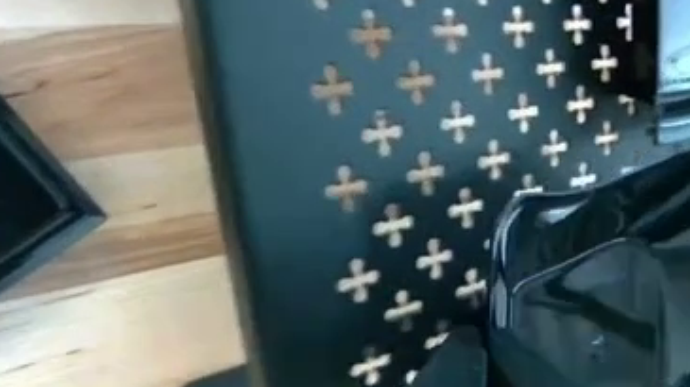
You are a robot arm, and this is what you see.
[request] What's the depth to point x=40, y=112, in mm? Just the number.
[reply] 223
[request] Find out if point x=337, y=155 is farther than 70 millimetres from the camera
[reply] yep
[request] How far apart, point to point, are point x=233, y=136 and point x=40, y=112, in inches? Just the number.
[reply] 6.0
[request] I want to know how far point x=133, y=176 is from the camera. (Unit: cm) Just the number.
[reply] 23.6
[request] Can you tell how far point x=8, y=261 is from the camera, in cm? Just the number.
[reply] 21.7
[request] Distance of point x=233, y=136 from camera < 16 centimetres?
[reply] yep
